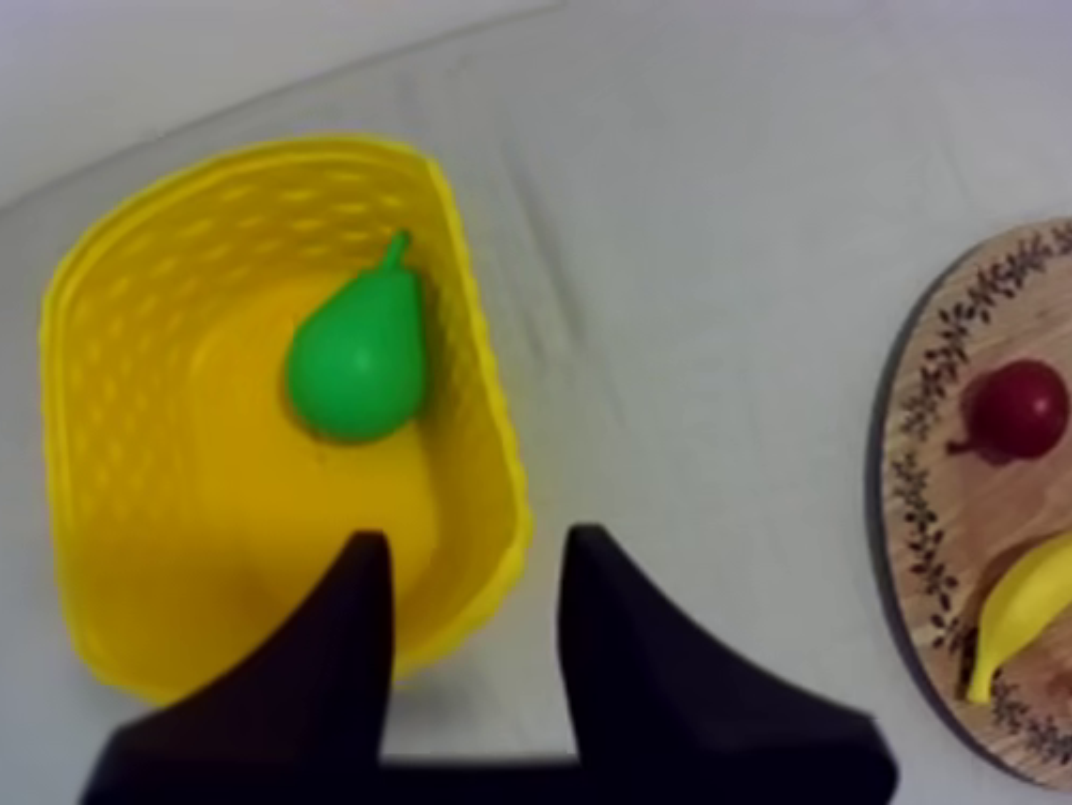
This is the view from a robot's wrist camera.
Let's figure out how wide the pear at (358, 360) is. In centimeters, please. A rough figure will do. 6 cm
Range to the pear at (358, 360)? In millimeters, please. 354 mm
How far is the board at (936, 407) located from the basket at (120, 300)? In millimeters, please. 399 mm
